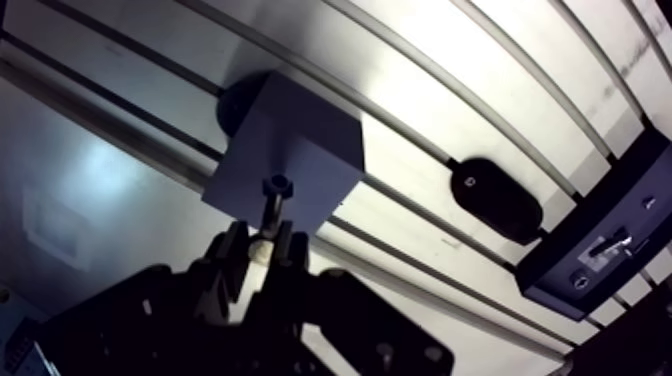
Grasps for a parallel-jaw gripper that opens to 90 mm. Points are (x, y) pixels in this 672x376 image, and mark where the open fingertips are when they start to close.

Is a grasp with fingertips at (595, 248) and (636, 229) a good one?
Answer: No

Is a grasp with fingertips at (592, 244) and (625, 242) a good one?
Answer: No

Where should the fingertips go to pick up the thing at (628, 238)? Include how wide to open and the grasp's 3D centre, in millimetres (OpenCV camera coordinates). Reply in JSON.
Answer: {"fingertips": [[607, 231], [612, 253]], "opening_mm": 43, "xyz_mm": [289, 46, 320]}

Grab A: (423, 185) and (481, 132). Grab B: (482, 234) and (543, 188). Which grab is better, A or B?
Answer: B

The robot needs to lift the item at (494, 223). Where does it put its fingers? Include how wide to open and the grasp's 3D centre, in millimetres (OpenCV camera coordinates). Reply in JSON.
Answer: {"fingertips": [[480, 233], [531, 175]], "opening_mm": 69, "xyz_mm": [147, 6, 302]}

